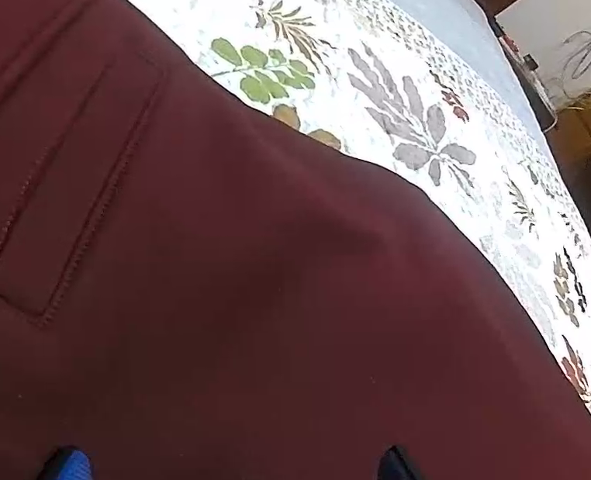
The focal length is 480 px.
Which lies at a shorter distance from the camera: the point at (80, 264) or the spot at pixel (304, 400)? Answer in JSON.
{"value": "point at (80, 264)"}
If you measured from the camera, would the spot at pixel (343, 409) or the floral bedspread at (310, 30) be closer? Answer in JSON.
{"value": "spot at pixel (343, 409)"}
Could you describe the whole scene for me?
A large piece of maroon fabric with stitched seams fills most of the view, lying on a white cloth printed with leaves in green, grey and brown. A pale blue-grey surface and some clutter show in the top right corner, and two dark gripper tips, one with a blue part, poke in at the bottom.
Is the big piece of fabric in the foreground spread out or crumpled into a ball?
It is spread out, with only gentle ripples across it.
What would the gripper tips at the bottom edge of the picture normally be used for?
Grasping and holding things
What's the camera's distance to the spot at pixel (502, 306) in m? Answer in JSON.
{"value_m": 0.273}
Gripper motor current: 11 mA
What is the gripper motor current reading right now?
The gripper motor current is 11 mA.
